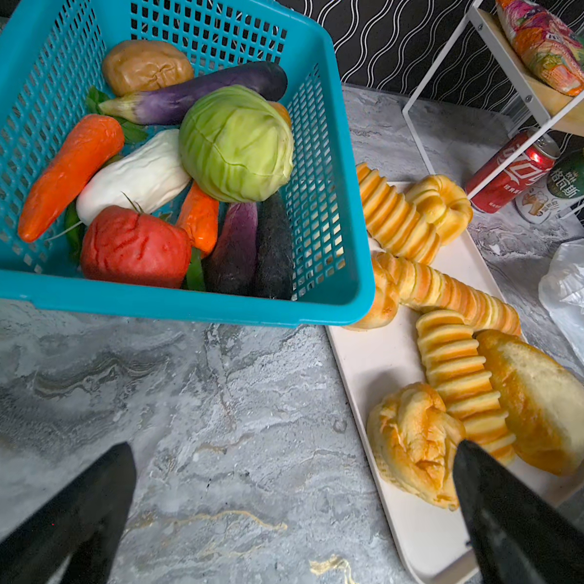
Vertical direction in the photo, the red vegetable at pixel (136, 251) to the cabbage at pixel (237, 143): up.
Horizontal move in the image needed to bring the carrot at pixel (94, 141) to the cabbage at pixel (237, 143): right.
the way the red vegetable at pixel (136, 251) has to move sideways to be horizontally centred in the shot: right.
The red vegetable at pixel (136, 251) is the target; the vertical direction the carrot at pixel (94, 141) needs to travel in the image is down.
